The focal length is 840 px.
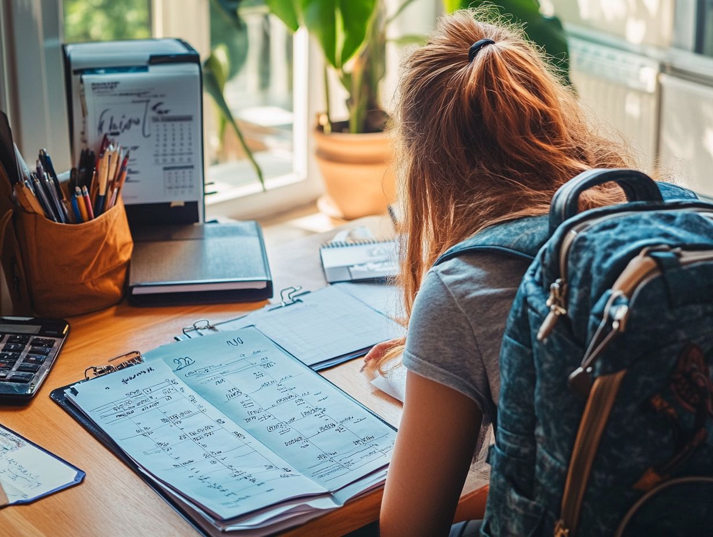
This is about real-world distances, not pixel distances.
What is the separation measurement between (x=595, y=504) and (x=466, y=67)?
1.58ft

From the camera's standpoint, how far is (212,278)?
1.25 m

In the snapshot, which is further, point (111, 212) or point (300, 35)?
point (300, 35)

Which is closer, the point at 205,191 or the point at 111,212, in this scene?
the point at 111,212

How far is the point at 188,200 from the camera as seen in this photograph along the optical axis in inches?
54.4

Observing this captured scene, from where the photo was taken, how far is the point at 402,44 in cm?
209

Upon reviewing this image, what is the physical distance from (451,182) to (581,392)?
1.13 feet

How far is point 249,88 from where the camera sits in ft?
7.34

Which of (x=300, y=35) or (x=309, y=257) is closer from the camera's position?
(x=309, y=257)

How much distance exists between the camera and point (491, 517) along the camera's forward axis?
0.75 metres

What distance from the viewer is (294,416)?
96 centimetres

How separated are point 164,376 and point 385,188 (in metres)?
0.96

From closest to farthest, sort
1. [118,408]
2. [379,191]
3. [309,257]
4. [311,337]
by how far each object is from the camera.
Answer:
1. [118,408]
2. [311,337]
3. [309,257]
4. [379,191]

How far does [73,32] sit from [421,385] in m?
1.38

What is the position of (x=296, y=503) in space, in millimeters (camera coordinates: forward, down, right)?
(809, 228, -59)

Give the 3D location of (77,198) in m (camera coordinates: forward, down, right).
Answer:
(1.15, -0.10, -0.38)

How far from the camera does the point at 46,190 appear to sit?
1.13 metres

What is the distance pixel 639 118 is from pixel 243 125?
1.09 m

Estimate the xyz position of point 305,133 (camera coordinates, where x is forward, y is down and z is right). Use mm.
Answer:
(2125, -344, -129)

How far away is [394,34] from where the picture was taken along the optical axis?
2252mm

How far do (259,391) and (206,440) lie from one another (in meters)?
0.11

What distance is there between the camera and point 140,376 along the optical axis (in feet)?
3.37

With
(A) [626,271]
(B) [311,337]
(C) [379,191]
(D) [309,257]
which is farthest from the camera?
(C) [379,191]
